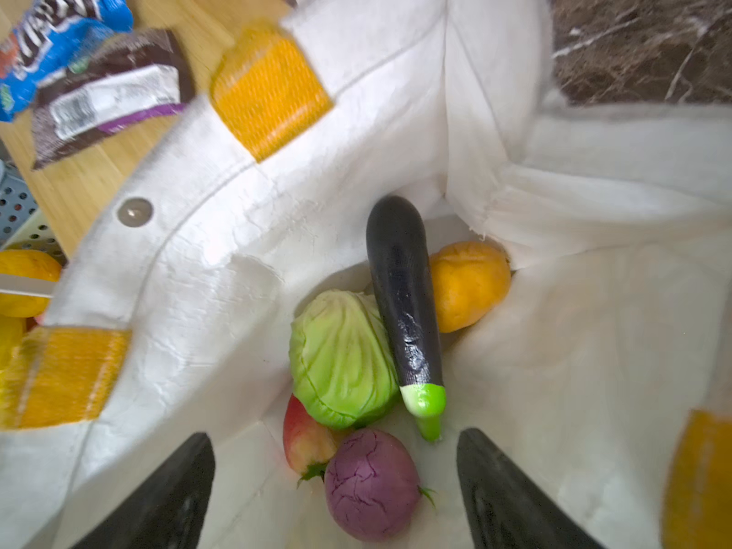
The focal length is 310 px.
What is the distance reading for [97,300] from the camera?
0.402 feet

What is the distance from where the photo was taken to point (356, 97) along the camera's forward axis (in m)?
0.127

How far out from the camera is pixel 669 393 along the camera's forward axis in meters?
0.105

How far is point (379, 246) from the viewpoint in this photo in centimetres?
21.8

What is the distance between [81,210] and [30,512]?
0.501ft

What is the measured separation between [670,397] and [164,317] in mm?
203

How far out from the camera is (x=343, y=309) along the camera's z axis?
0.727 ft

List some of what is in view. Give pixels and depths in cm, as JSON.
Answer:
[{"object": "dark eggplant", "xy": [401, 294], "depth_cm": 21.0}, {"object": "red-yellow fruit", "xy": [306, 437], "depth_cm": 24.1}, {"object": "light-green cabbage", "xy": [339, 362], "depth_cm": 20.3}]

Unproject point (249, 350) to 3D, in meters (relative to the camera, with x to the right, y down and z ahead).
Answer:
(-0.088, 0.053, 0.222)

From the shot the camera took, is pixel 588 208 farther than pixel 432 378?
No

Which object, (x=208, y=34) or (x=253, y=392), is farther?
(x=253, y=392)

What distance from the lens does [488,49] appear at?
0.100 metres

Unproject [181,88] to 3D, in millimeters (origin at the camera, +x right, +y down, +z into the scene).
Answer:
(-107, -100, 166)

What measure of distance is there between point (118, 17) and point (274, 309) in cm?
21.2

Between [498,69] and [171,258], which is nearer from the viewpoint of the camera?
[498,69]

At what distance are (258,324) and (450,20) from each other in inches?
7.63

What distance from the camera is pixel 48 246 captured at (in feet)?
1.070

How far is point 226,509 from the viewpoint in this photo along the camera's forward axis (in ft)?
0.560
